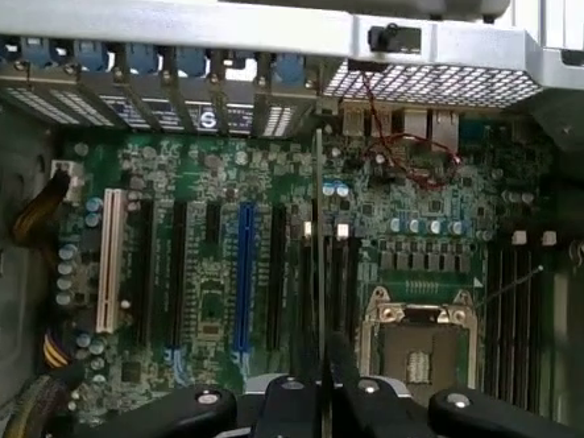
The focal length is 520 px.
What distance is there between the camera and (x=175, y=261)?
322mm

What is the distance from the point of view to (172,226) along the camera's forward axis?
1.055ft

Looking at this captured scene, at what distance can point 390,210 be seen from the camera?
34.3 centimetres

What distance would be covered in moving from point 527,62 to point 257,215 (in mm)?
186

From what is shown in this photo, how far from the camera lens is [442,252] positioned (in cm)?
34.5

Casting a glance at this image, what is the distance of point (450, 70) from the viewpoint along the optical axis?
0.812 ft

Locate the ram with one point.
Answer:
(319, 279)

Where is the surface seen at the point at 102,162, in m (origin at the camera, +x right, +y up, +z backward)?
(-0.120, 0.035, -0.324)

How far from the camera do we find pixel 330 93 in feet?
0.979

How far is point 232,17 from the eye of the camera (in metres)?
0.181

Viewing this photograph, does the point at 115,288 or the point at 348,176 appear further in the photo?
the point at 348,176

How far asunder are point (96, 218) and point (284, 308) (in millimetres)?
129

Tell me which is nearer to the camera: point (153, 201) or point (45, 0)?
point (45, 0)

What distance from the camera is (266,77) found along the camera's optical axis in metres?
0.225

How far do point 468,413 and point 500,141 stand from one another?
290mm

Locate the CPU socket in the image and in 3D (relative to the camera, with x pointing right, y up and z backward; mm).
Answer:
(422, 339), at (85, -78, -341)

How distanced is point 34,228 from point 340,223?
0.178m

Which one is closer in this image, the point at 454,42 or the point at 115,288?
the point at 454,42

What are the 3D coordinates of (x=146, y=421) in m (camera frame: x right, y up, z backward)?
(-0.026, -0.036, -0.093)
